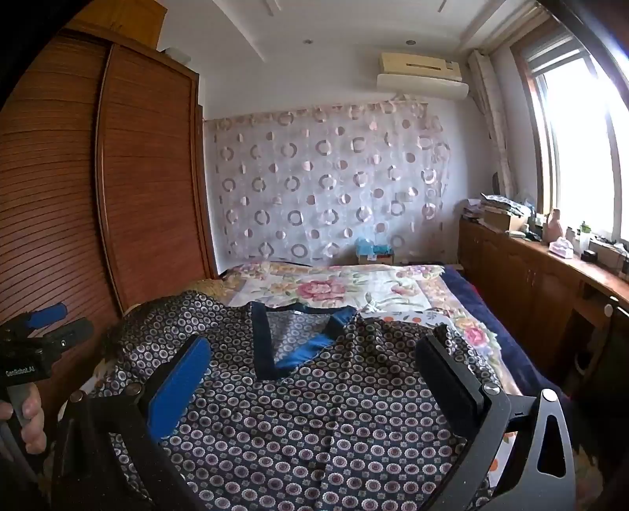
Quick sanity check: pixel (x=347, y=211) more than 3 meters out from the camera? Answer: No.
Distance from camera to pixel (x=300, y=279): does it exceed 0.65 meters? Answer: Yes.
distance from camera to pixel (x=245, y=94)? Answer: I'd estimate 1.88 meters.
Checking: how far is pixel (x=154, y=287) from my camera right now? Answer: That's 0.97 meters.
